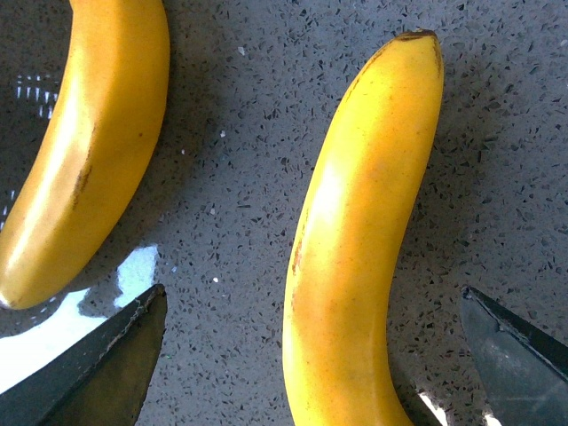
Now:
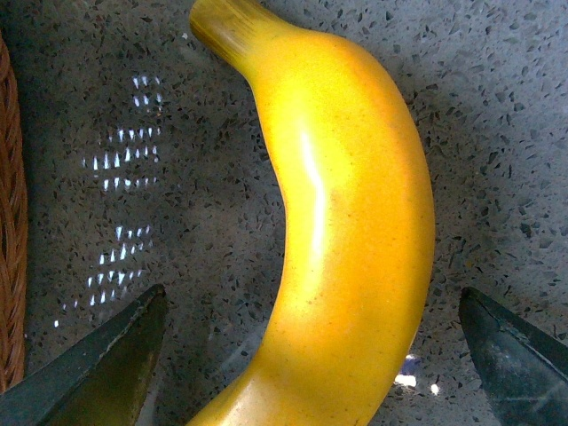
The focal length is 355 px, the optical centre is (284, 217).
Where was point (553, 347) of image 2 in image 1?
on the gripper
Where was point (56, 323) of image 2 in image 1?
out of view
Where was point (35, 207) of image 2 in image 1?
out of view
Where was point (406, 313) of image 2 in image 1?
[115, 54]
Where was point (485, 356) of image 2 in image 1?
on the gripper
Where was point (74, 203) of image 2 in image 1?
out of view
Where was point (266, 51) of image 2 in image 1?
out of view
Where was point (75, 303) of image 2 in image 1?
out of view
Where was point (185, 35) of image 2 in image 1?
out of view
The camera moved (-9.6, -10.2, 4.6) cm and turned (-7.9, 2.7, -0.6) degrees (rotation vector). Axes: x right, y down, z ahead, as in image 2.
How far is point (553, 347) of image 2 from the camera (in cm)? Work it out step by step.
In image 1: it moves with the camera, so can't triangulate
Depth by eye ≈ 7.4 cm
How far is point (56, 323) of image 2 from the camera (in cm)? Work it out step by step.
In image 1: out of view, so can't triangulate
Depth by eye ≈ 14.2 cm
